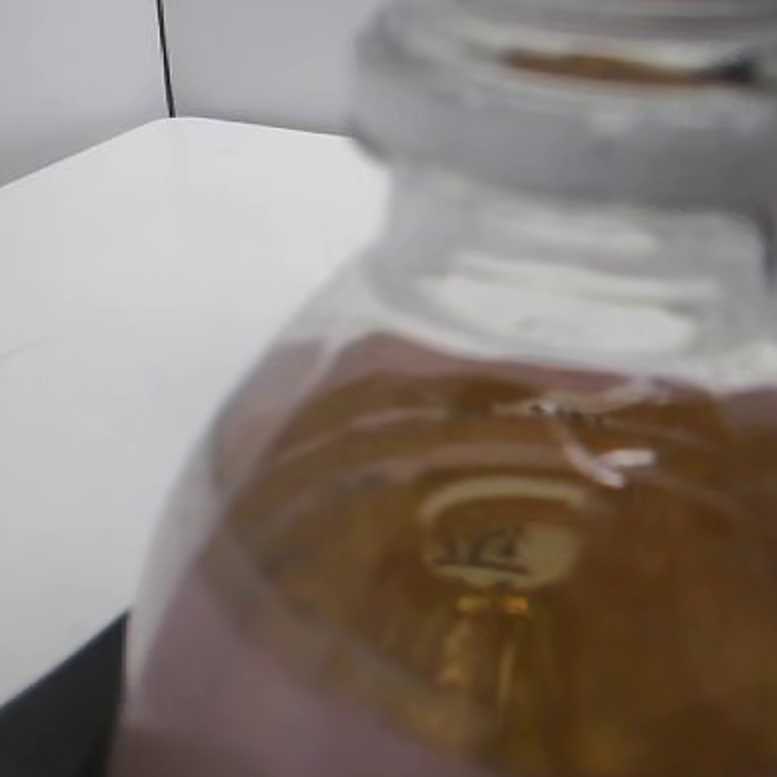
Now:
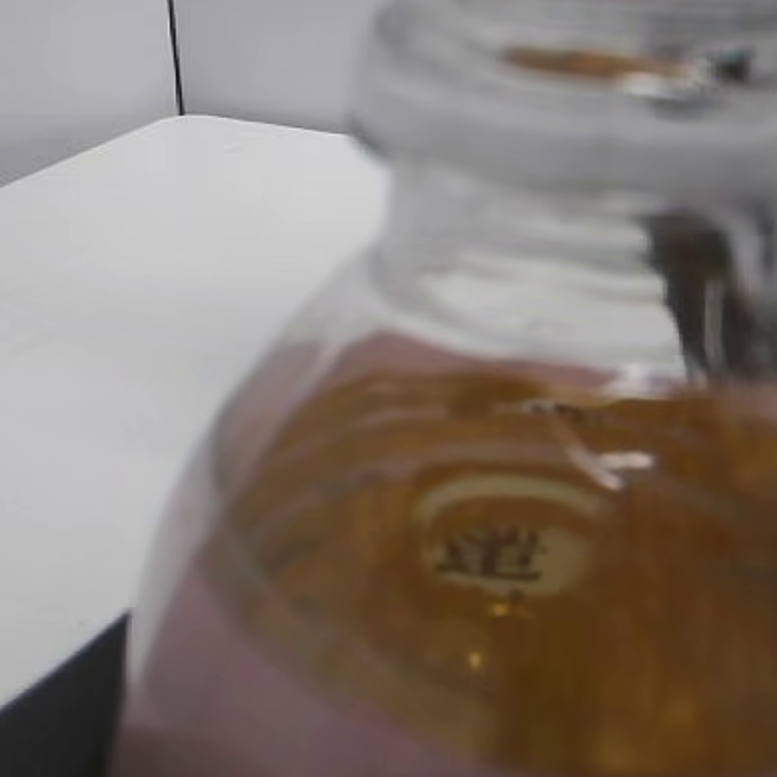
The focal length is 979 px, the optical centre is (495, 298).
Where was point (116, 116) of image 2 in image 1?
[108, 119]
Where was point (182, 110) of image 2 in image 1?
[173, 112]
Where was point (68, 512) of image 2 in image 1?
[70, 515]
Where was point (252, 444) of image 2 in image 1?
[252, 446]
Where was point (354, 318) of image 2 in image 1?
[351, 319]
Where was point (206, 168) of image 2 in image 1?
[199, 170]
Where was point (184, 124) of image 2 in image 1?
[176, 126]
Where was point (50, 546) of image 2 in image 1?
[53, 549]
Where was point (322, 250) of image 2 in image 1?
[317, 252]
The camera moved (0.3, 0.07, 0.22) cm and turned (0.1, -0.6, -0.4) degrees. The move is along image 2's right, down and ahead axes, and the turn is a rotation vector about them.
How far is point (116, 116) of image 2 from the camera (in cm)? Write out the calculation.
Match in image 1: (108, 119)
Lens distortion: small
Without the rotation = (108, 119) rotated by (-0.1, 0.6, 0.4) degrees = (121, 119)
Parallax in x = 121 - 116 = 5 px, too small to triangulate
Depth ≈ 68.1 cm
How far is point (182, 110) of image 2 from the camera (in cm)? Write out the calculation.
Match in image 1: (173, 112)
Lens distortion: small
Without the rotation = (173, 112) rotated by (-0.1, 0.6, 0.4) degrees = (186, 112)
Parallax in x = 186 - 182 = 4 px, too small to triangulate
Depth ≈ 73.0 cm
